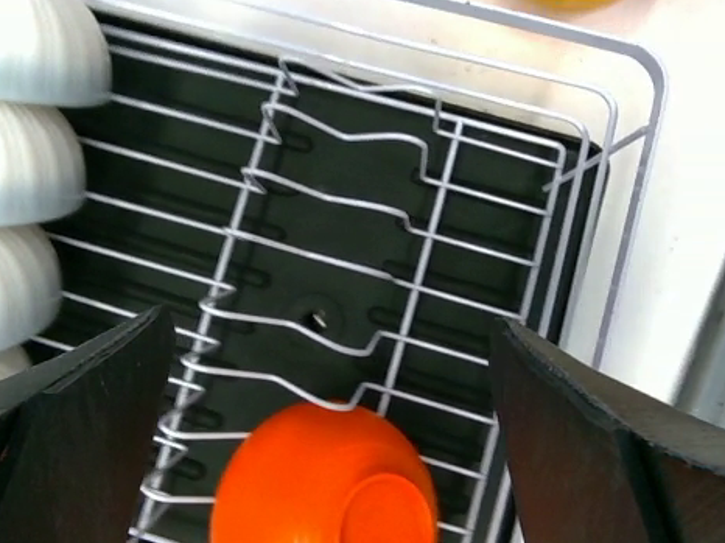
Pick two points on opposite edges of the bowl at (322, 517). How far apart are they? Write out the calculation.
Physical size ≈ 9.7 cm
Edges: (212, 514), (436, 514)
Size in pixels = 436 − 212 = 224 px
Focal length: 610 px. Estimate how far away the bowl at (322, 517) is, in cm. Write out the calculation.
Depth = focal length × physical size / size in pixels = 610 × 9.7 / 224 = 26.4 cm
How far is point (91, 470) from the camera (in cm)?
10.6
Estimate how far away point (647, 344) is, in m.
0.39
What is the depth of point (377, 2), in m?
0.43
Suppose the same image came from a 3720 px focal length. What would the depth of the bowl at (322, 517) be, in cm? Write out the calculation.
Depth = focal length × physical size / size in pixels = 3720 × 9.7 / 224 = 161.1 cm
